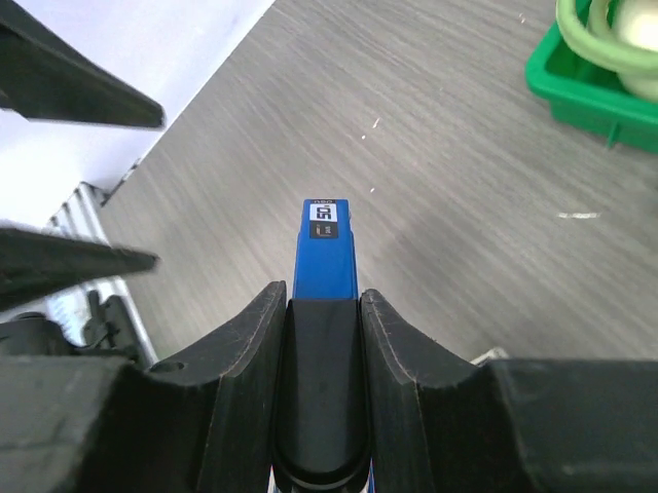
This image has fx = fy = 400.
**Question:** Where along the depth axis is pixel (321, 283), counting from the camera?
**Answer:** 0.163 meters

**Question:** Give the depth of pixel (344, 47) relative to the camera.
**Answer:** 0.415 meters

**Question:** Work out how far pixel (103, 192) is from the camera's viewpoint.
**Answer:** 0.595 meters

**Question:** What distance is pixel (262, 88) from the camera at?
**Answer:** 0.458 meters

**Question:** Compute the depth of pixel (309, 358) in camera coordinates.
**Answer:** 0.124 meters

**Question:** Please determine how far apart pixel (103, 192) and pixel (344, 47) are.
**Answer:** 0.416 meters

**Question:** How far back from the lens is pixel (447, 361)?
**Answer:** 0.080 meters

